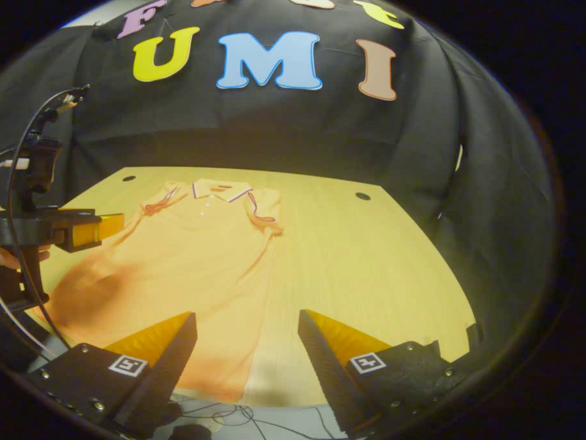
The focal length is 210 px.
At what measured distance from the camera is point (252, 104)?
22.97 inches

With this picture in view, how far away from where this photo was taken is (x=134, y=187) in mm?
519

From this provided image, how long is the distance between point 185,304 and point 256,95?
0.693 metres

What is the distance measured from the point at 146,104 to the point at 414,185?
1112 mm

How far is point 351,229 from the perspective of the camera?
49.3 centimetres

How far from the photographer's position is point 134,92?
1.535ft

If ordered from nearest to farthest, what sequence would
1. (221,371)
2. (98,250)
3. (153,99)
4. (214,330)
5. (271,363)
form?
(221,371) → (271,363) → (214,330) → (98,250) → (153,99)

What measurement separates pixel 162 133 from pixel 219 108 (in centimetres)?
25.2

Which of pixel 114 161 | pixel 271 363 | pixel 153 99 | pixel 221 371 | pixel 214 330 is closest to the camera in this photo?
pixel 221 371

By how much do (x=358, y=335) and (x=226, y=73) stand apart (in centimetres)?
79.5

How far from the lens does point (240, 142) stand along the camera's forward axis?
0.674 meters

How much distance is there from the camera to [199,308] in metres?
0.244

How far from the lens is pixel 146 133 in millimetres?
591

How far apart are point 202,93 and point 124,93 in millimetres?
363

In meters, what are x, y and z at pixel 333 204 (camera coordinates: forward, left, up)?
(0.592, -0.120, 0.050)

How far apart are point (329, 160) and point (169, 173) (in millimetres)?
602

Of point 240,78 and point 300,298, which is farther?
point 240,78

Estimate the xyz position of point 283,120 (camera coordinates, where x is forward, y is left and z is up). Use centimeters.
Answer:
(63.1, 1.5, 38.2)

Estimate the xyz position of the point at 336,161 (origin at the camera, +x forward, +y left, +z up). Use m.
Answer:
(0.746, -0.175, 0.248)

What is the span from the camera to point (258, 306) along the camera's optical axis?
27.3 cm

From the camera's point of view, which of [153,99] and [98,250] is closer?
[98,250]

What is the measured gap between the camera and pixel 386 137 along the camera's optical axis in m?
0.674

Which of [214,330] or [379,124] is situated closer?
[214,330]
